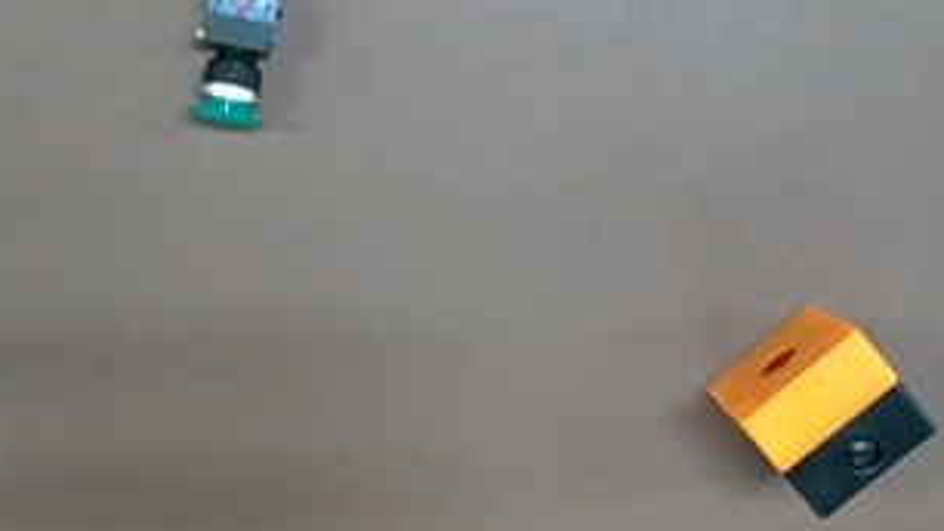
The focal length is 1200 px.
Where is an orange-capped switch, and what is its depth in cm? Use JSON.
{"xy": [819, 399], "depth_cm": 57.1}
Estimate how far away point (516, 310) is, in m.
0.641
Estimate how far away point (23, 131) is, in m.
0.631
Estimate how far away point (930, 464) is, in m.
0.651
